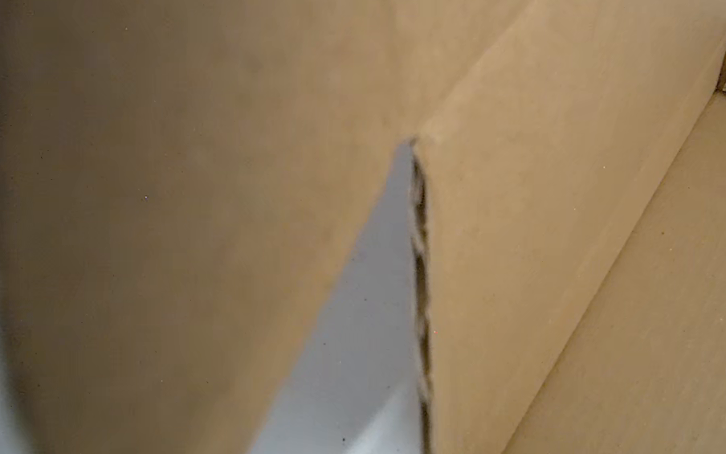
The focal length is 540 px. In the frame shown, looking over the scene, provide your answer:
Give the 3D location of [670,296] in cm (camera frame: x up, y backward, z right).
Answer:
(-3.3, -25.2, 15.4)

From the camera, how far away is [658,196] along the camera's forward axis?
27.8cm

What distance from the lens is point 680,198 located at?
0.901 ft

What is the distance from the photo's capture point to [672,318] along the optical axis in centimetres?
24.8

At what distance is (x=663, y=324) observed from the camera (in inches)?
9.73

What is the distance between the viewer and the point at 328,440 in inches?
9.68

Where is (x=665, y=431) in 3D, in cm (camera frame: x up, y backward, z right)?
(-8.5, -22.8, 13.6)

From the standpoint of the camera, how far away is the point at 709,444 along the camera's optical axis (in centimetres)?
22.3

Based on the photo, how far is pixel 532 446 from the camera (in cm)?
23.5

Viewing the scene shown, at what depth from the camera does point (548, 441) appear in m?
0.23

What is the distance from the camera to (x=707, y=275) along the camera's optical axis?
25.4cm

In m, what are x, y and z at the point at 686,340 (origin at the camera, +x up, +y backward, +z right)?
(-0.051, -0.242, 0.156)
